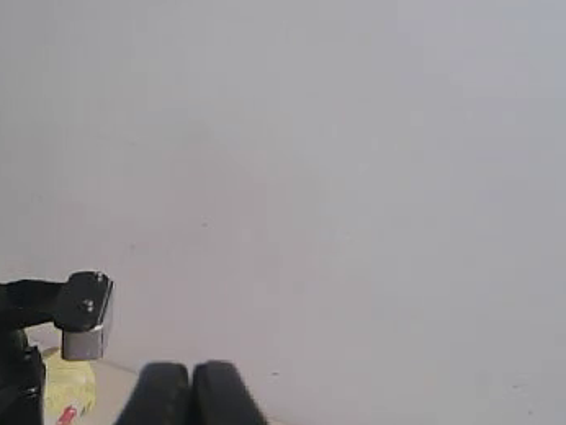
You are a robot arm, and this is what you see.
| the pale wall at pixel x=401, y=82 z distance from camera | 67.1 cm |
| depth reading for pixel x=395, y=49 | 66.6 cm |
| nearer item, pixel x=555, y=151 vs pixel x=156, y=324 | pixel x=555, y=151 |
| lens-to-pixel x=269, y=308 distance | 74.2 cm |
